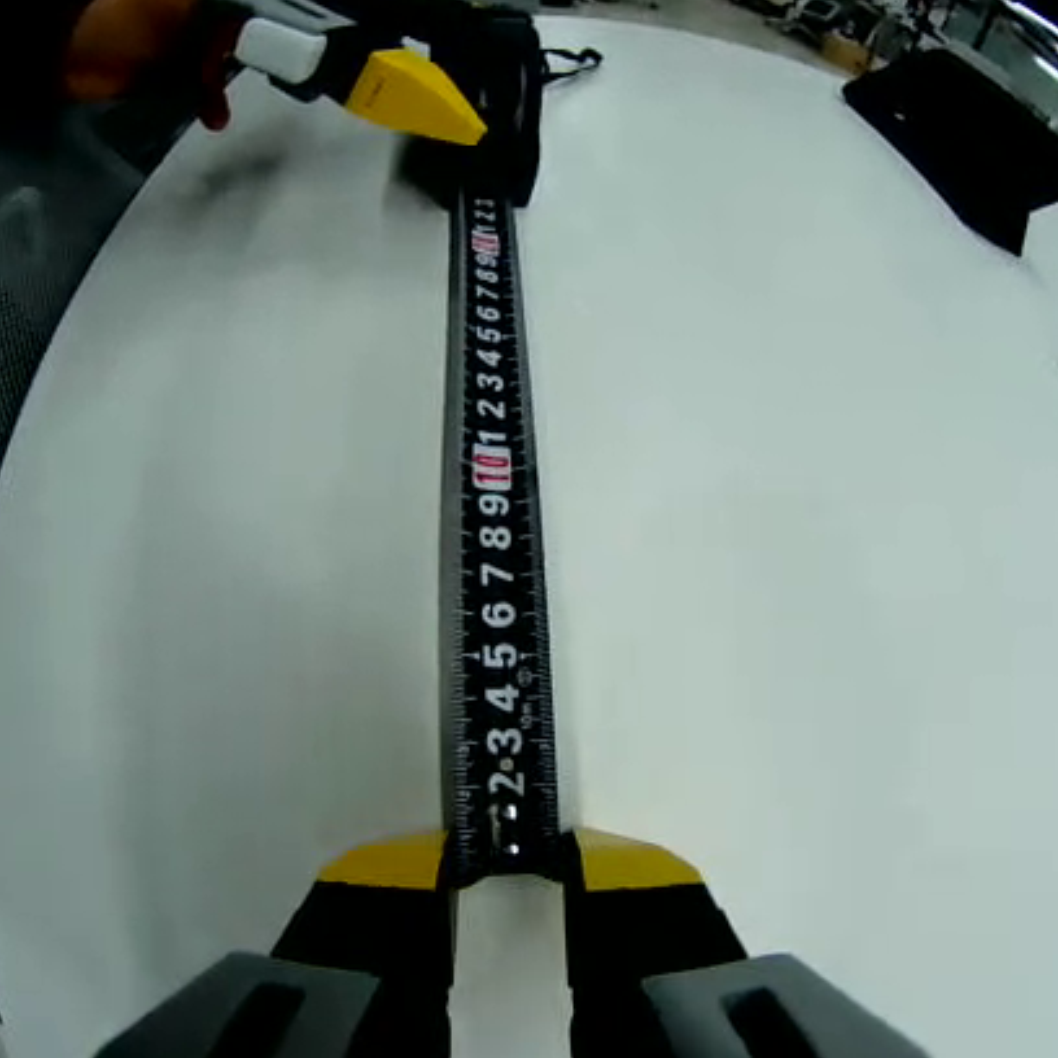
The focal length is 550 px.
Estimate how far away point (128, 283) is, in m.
0.192
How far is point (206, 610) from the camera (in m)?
0.144
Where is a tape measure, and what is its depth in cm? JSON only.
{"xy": [499, 722], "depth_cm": 12.1}
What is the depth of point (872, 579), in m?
0.146
